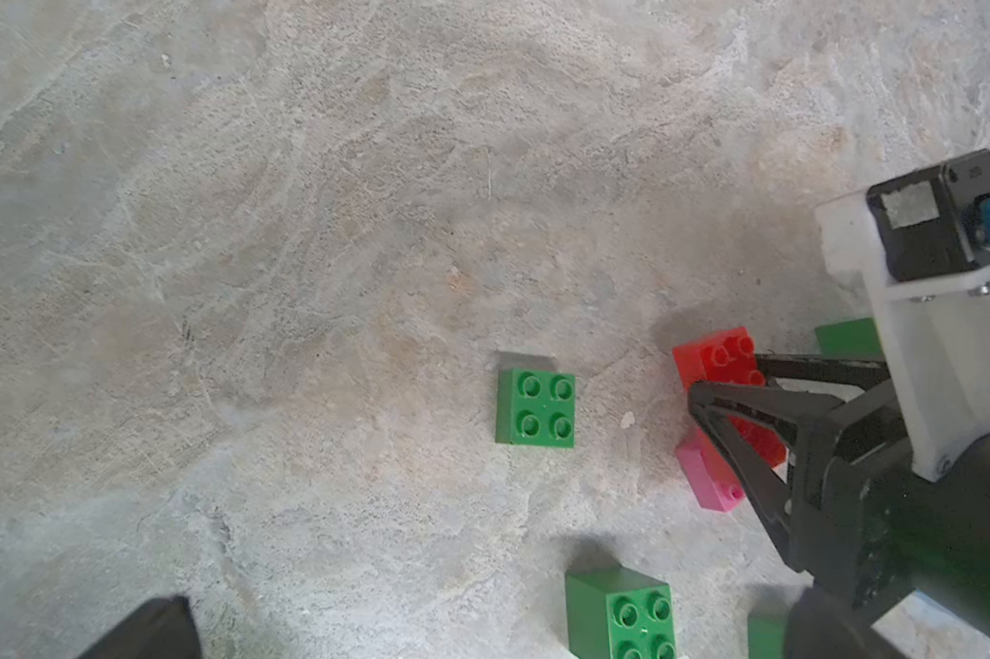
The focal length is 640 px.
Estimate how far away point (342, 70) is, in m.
0.30
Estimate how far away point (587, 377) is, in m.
0.32
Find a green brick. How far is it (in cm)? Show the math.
Location: (617, 605)
Edge pixels: (568, 629), (672, 618)
Span in pixels = √((672 − 568)² + (629 − 618)²) = 105 px
True span ≈ 4.6 cm
Distance = focal length × true span ÷ span in pixels = 640 × 4.6 ÷ 105 = 28.0 cm
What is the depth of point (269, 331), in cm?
27.0
